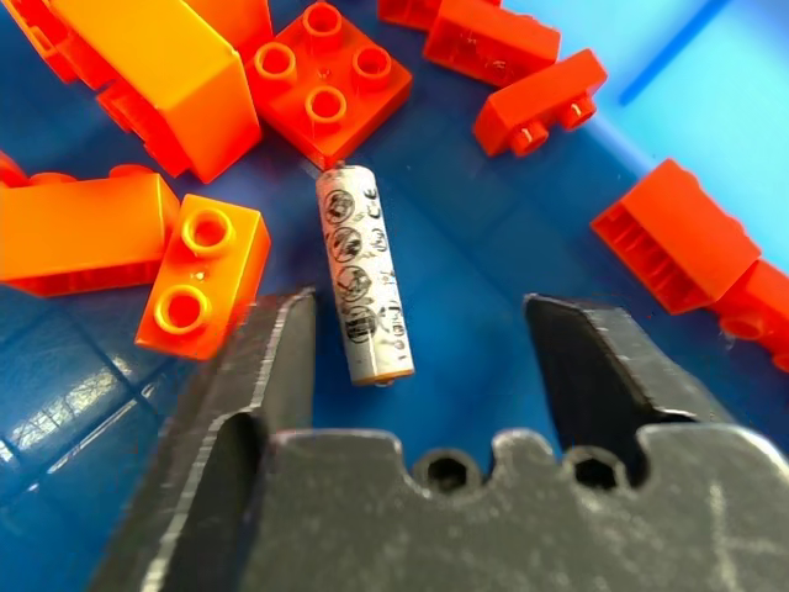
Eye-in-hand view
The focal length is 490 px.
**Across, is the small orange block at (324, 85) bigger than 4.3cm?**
no

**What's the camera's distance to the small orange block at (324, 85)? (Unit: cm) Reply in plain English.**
11.5cm.

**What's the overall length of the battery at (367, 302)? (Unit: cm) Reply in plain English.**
About 4.8cm, I think.

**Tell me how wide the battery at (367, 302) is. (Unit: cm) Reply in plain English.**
Something like 1.3cm.

